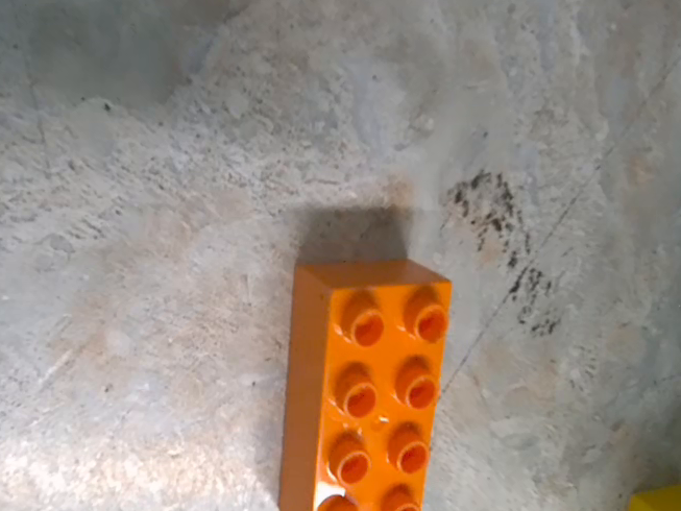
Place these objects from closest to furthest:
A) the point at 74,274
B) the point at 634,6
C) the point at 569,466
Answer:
the point at 74,274
the point at 634,6
the point at 569,466

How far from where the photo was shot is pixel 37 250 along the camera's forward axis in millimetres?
137

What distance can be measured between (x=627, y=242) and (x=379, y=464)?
10.1 cm

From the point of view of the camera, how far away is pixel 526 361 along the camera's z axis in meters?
0.211

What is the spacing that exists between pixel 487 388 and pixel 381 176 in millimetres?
71

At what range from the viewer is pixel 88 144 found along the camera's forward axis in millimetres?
137

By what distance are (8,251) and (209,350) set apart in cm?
4.9

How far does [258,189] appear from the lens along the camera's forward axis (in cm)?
15.8

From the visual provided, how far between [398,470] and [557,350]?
0.069 m

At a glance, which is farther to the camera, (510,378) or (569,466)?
(569,466)

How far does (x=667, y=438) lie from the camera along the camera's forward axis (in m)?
0.253

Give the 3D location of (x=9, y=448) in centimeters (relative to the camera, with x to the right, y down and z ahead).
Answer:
(-7.2, 4.0, 14.3)

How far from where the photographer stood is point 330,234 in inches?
6.67

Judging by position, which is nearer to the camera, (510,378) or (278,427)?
(278,427)

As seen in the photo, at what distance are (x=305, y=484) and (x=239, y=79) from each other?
8.9 cm

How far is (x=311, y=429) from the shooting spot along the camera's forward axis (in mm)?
162

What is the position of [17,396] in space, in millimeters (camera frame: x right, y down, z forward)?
(-70, 29, 142)

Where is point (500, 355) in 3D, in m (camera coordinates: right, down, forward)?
(0.044, 0.028, 0.206)

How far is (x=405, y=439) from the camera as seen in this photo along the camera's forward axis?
0.549 feet

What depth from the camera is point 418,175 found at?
177mm

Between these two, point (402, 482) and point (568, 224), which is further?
point (568, 224)

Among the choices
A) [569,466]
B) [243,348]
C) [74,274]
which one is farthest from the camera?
[569,466]
